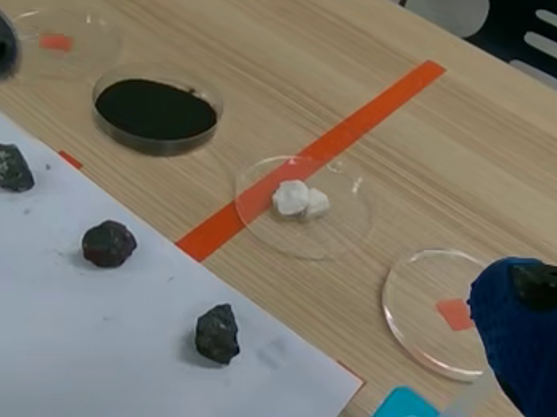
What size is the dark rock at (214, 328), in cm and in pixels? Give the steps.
Actual size ~ 2.8 cm
Edges: (212, 308), (219, 362)
Size in pixels = sqrt((219 - 212)**2 + (362 - 308)**2) = 54 px
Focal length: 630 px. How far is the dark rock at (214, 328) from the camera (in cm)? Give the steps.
Depth = focal length * actual size / size in pixels = 630 * 2.8 / 54 = 32.7 cm
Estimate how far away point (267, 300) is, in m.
0.355
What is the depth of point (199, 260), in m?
0.363
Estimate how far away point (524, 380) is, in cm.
10.1
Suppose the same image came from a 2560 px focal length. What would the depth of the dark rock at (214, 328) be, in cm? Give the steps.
Depth = focal length * actual size / size in pixels = 2560 * 2.8 / 54 = 132.7 cm
